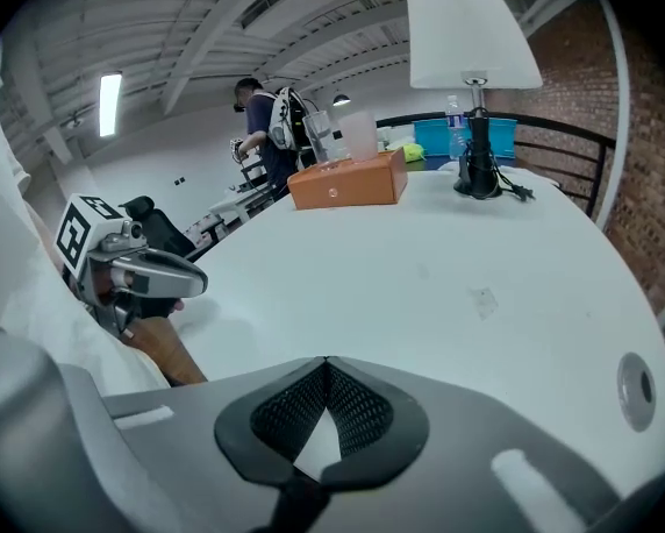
1. At what distance from the camera does the spot at [354, 158] appear?
(A) 171.7cm
(B) 60.4cm
(C) 101.8cm
(D) 35.8cm
D
2. Tell me the depth offset from the spot at [322, 318] to the cups near [360, 139].
(A) 15.3cm
(B) 25.8cm
A
3. How much further away from here is the spot at [207, 219] than the spot at [458, 331]?
(A) 452.2cm
(B) 688.0cm
(C) 195.4cm
(D) 297.2cm
D
4. checking depth order, the spot at [479, 306] or the box near [349, 179] nearer the camera?
(A) the box near [349, 179]
(B) the spot at [479, 306]
B
5. Determine whether the spot at [327, 431] or the spot at [191, 186] is closer to the camera.
(A) the spot at [191, 186]
(B) the spot at [327, 431]
B
6. How far do you reckon the cups near [360, 139] is from the spot at [322, 318]?
(A) 70.5cm
(B) 17.2cm
(C) 34.8cm
(D) 8.5cm
C
